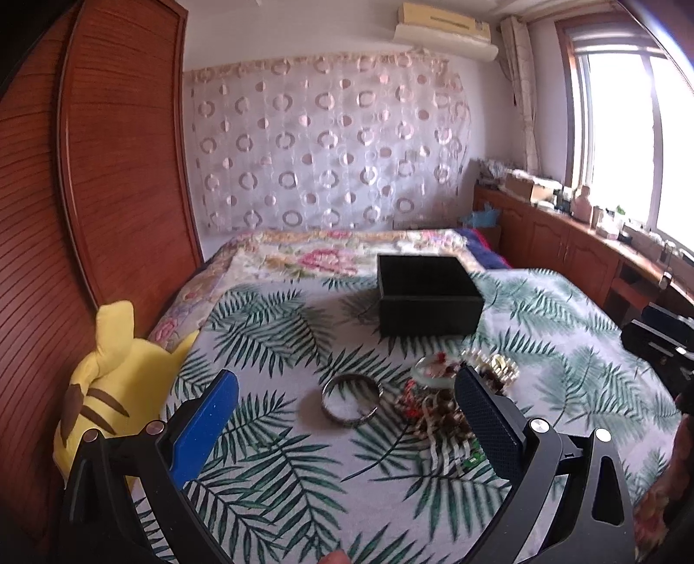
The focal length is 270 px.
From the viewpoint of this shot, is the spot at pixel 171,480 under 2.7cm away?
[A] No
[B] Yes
[A] No

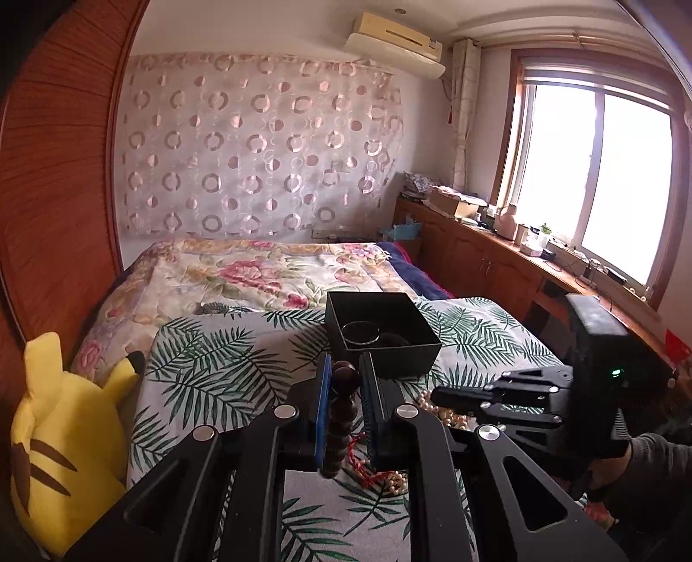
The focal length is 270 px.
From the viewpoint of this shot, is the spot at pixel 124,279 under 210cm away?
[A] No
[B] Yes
[B] Yes

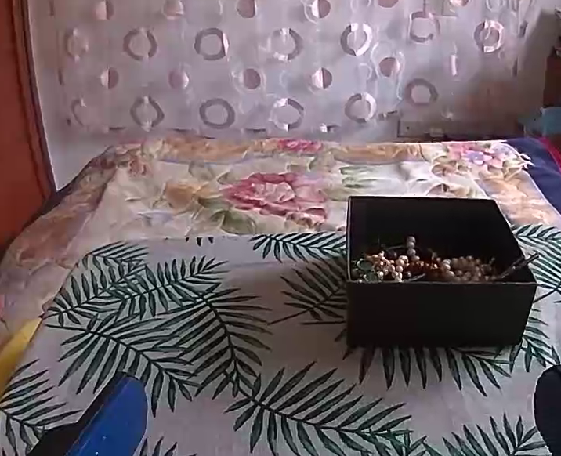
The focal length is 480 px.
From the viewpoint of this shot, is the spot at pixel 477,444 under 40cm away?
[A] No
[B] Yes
[B] Yes

